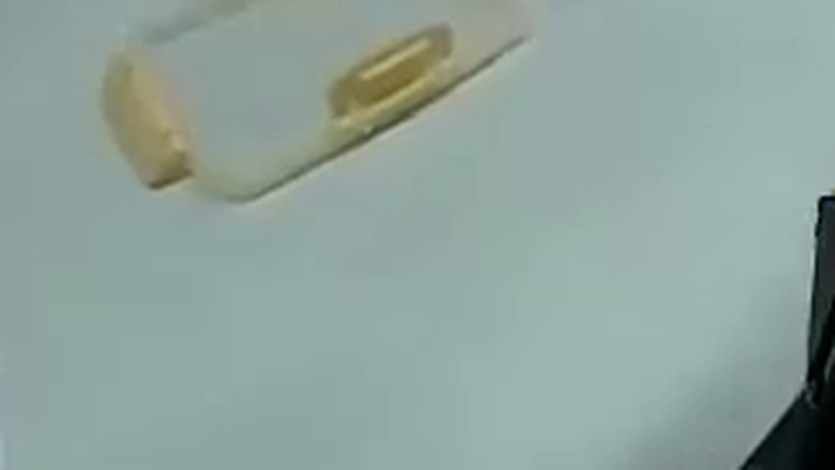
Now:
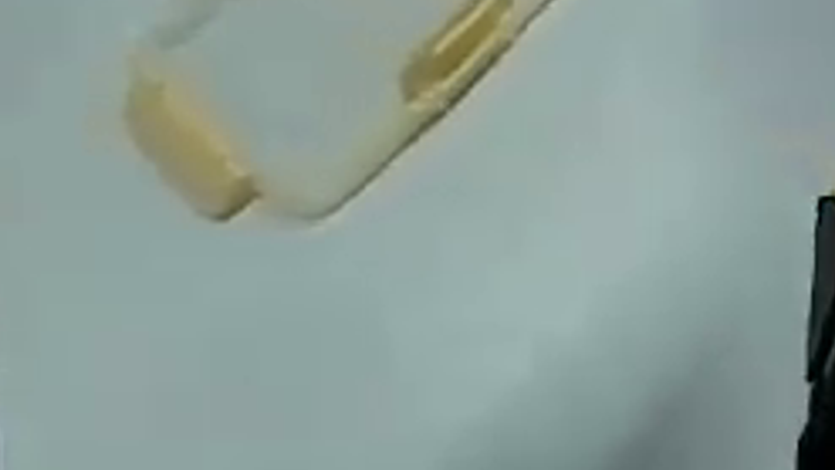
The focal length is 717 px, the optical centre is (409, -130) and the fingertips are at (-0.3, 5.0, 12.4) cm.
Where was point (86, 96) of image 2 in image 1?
[70, 73]
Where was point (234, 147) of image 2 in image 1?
[181, 128]
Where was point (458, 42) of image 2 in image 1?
[388, 73]
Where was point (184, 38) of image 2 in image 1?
[170, 38]
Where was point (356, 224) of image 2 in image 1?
[274, 213]
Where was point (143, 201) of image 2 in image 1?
[96, 162]
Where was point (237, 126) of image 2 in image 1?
[192, 115]
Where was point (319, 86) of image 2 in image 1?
[270, 94]
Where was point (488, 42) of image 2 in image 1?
[423, 80]
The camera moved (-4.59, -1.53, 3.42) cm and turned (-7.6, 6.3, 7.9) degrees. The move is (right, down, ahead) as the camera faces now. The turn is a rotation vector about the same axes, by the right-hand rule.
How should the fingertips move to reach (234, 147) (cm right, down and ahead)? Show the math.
In image 1: (181, 128)
Lens distortion: large, but it has little effect on this depth
Corrected for the turn = (181, 128) rotated by (7.6, -6.3, -7.9) degrees = (134, 67)
Disparity in x = 134 - 234 = -100 px
Pixels from centre = 134 - 409 = -275 px
Depth = (focal length × move right - pixels from centre × move ahead) / disparity = (717 × (-4.59) - (-275) × 3.42) / (-100) = (-3291.03 - (-940.5)) / (-100) = -2350.53 / (-100) = 23.5 cm
Right of the camera ≈ -6.2 cm
Down from the camera ≈ 9.8 cm
Offset = (right, down, depth) - fingertips = (-6.2, 9.8, 23.5) - (-0.3, 5.0, 12.4) = (-5.9, 4.8, 11.1) cm
Between the fingers? no
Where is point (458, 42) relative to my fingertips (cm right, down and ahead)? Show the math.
In image 1: (388, 73)
Lens distortion: small
Corrected for the turn = (388, 73) rotated by (7.6, -6.3, -7.9) degrees = (332, -19)
Disparity in x = 332 - 458 = -126 px
Pixels from centre = 332 - 409 = -77 px
Depth = (focal length × move right - pixels from centre × move ahead) / disparity = (717 × (-4.59) - (-77) × 3.42) / (-126) = (-3291.03 - (-263.34)) / (-126) = -3027.69 / (-126) = 24.0 cm
Right of the camera ≈ 1.7 cm
Down from the camera ≈ 5.9 cm
Offset = (right, down, depth) - fingertips = (1.7, 5.9, 24.0) - (-0.3, 5.0, 12.4) = (2.0, 0.9, 11.6) cm
Between the fingers? no
